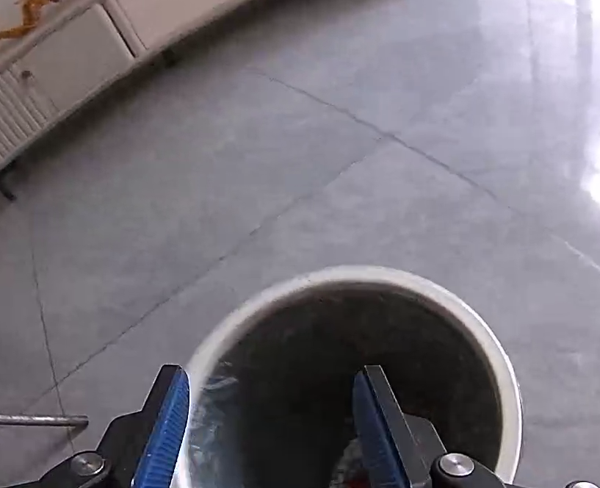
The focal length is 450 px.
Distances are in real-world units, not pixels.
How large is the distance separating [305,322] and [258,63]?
1.073m

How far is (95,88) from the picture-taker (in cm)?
127.8

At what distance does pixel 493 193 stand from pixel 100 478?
723mm

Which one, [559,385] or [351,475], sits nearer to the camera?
[351,475]

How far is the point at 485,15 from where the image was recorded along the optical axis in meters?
1.093

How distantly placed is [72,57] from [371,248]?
110.6cm

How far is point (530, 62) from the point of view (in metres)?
0.895

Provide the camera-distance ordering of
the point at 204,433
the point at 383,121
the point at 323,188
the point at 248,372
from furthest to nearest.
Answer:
the point at 383,121
the point at 323,188
the point at 248,372
the point at 204,433

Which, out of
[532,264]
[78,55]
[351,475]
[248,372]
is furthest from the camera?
[78,55]

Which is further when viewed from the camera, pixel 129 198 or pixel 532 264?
pixel 129 198

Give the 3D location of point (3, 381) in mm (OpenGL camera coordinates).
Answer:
(-609, -279, -757)

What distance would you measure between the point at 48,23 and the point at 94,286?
88.6 centimetres

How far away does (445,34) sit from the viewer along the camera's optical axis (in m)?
1.072

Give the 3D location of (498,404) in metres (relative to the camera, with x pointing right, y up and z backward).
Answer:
(0.123, -0.096, -0.246)

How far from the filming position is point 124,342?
72.6cm

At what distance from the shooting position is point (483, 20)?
1075 mm

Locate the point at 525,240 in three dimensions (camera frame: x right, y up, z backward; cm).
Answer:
(33.5, 0.8, -61.3)

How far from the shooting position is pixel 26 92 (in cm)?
115.1

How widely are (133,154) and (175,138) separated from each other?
131 mm

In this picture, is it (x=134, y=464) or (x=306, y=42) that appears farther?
(x=306, y=42)

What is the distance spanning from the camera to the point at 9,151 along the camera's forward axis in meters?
1.207

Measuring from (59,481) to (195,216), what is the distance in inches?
33.06

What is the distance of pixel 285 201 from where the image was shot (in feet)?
2.710
